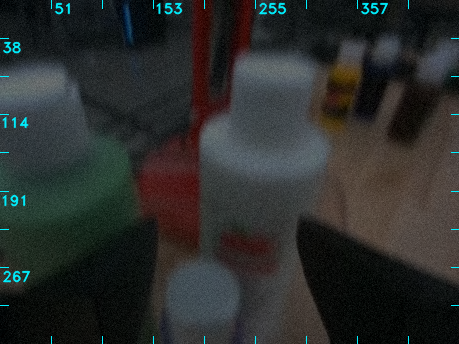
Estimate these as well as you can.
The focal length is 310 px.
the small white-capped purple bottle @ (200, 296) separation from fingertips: 26 millimetres.
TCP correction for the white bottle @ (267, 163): Right 10 millimetres, up 24 millimetres.
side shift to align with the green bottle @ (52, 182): Left 56 millimetres.
